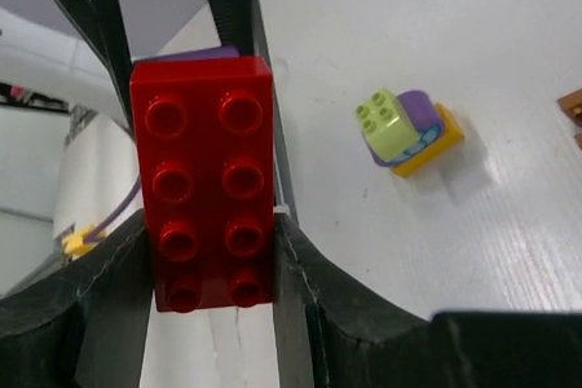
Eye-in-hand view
**right or left: to end up in the horizontal centre of the frame, which way does the yellow-green brick near (391,132) move?**
Left

**Would the yellow-green brick near (391,132) turn out too wide for fingers spreading to 5.2cm?**
No

